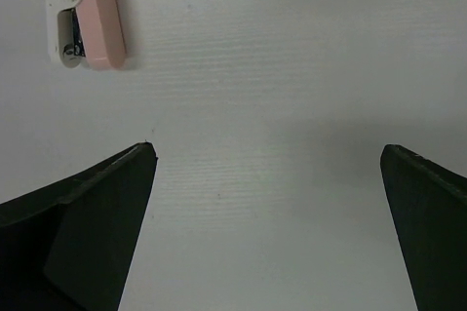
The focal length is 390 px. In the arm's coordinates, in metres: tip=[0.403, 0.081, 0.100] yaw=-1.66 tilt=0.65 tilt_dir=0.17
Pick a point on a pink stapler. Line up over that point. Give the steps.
Pink stapler: at (81, 7)
Spot straight below the gripper: (298, 97)
Offset right in the image ≈ -0.130 m
Offset up in the image ≈ 0.058 m
Image right, in the arm's axes = (cos(yaw), sin(yaw)) = (cos(-1.66), sin(-1.66)) = (-0.089, -0.996)
Image up, in the arm's axes = (-sin(yaw), cos(yaw)) = (0.996, -0.089)
Move = offset right × image right + offset up × image up = -0.130 × (-0.089, -0.996) + 0.058 × (0.996, -0.089) = (0.069, 0.124) m
Goal = tip + move = (0.403, 0.081) + (0.069, 0.124) = (0.472, 0.205) m
Length of the move = √(0.069² + 0.124²) = 0.142 m
Lined up to begin with (within 0.02 m)? 0.142 ≥ 0.02, so no
